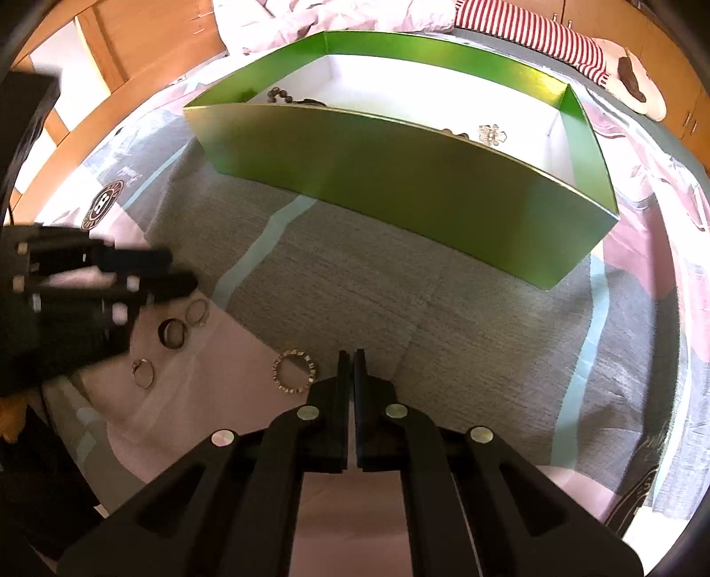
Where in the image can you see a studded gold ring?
(293, 370)

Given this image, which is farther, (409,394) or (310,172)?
(310,172)

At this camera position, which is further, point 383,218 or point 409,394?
point 383,218

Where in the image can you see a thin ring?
[143, 373]

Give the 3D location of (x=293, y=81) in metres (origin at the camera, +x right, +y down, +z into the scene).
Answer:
(-0.060, -0.220, 0.222)

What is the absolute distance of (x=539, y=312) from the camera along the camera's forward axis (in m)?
0.127

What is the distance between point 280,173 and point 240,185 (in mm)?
46

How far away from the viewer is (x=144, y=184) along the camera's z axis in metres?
0.220

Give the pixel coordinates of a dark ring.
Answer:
(172, 333)

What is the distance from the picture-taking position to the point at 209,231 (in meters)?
0.173

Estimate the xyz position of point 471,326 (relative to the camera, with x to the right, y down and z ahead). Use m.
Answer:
(0.061, 0.019, 0.129)

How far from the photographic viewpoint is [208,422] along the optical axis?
118mm

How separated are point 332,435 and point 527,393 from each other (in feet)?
0.337

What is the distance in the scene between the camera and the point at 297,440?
0.065 m

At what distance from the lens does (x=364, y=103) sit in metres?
0.231

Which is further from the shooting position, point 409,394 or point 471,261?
point 471,261

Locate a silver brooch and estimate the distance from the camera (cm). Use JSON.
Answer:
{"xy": [493, 135], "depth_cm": 18.7}

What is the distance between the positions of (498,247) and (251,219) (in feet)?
0.506

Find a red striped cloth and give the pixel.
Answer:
(546,33)

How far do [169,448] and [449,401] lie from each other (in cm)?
15.5

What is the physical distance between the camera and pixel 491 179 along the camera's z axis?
0.318 ft

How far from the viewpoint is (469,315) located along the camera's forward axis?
0.131m

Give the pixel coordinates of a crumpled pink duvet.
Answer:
[333,13]
